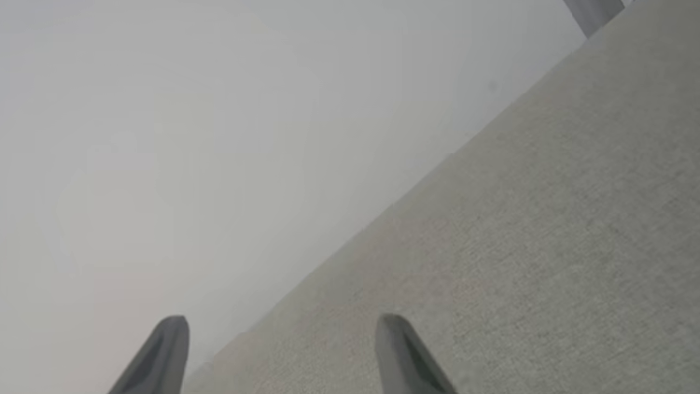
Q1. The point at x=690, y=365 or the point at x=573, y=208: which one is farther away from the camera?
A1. the point at x=573, y=208

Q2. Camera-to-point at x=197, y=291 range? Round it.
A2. 64 centimeters

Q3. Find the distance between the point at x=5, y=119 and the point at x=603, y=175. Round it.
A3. 60 centimeters

